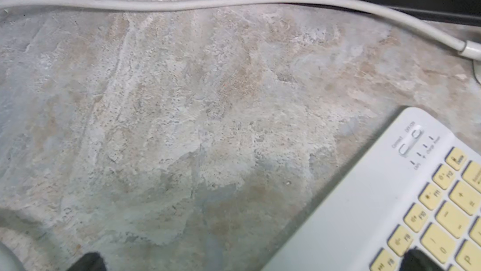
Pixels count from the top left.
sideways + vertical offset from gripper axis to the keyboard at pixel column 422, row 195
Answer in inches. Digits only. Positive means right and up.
[4.0, -1.6]

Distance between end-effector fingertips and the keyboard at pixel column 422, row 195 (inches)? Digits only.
5.2

